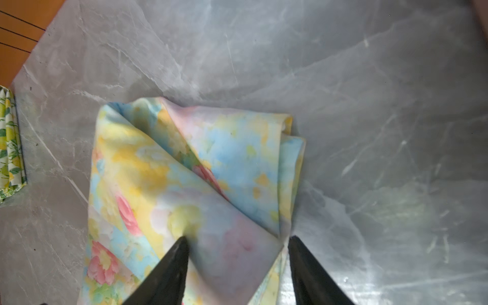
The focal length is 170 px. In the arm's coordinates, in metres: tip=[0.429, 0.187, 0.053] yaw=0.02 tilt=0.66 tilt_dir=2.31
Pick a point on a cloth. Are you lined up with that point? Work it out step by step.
Cloth: pixel (195, 172)
Spot straight below the gripper: (236, 245)
Error right in the picture ≈ -0.046 m
Error up in the picture ≈ 0.033 m
Picture right, in the arm's axes = (cos(yaw), sin(yaw)) = (cos(0.02), sin(0.02)) = (1.000, 0.020)
Picture up, in the arm's axes = (-sin(yaw), cos(yaw)) = (-0.020, 1.000)
Move = error right × picture right + error up × picture up = -0.046 × (1.000, 0.020) + 0.033 × (-0.020, 1.000) = (-0.047, 0.032) m
Goal = tip + move = (0.429, 0.187) + (-0.047, 0.032) = (0.382, 0.219) m
Distance to move = √((-0.047)² + 0.032²) = 0.057 m
Lined up (within 0.02 m)? 0.057 ≥ 0.02, so no
